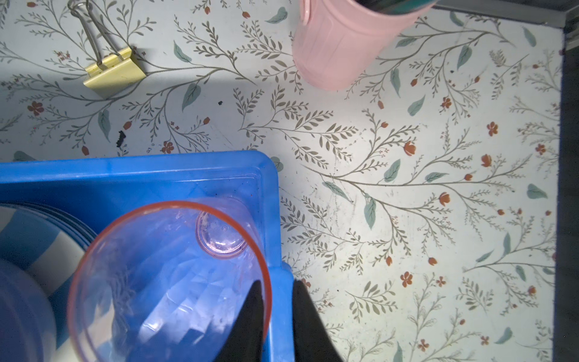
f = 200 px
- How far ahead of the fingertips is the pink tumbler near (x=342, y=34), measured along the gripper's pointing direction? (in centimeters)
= 12.4
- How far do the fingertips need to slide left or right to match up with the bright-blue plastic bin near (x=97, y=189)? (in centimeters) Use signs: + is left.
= +18.8
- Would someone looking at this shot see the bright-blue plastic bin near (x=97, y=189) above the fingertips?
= yes
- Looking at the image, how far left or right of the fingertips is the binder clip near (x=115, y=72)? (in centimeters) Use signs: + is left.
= +16.1
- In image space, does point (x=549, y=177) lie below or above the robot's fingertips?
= above
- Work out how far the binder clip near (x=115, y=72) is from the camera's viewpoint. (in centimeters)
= 20.4
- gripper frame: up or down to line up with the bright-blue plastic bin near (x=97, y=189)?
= down
